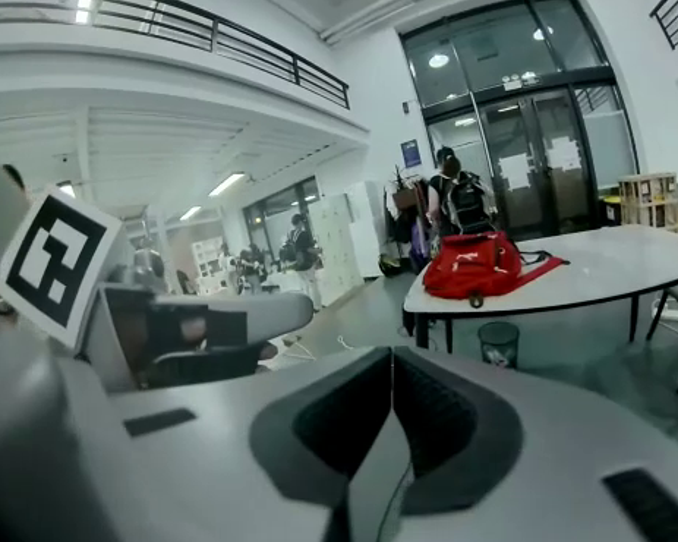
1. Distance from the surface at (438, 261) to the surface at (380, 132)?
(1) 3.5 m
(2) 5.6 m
(1)
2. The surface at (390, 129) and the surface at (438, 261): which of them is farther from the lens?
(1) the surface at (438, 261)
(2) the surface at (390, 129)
(2)
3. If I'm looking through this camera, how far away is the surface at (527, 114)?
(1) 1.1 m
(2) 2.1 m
(2)
